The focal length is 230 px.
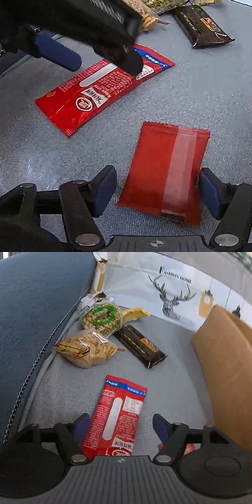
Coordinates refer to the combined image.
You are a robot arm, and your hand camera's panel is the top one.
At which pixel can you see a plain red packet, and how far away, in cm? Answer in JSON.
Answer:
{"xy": [166, 167], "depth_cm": 14.2}

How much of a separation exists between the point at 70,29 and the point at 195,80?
0.16 m

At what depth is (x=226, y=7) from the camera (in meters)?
0.35

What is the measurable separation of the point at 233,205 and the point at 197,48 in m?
0.24

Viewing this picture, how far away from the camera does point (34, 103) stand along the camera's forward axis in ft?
0.73

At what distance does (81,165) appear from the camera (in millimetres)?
178

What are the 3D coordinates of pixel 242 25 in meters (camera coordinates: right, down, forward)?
(0.178, -0.158, 0.309)

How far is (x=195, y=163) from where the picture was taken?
13.9 cm

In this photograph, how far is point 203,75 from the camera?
9.35 inches

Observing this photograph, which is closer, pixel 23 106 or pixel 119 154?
pixel 119 154

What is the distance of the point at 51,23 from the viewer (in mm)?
110

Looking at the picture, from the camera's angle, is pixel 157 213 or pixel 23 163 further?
pixel 23 163

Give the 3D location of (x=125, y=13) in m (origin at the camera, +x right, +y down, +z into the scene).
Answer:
(-0.001, -0.062, 0.120)

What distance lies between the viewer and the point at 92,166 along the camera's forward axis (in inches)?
6.98

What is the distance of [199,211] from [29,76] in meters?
0.23

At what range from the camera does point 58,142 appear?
19.3 centimetres

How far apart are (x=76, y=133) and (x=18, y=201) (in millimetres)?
117

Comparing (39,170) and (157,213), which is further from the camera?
(39,170)
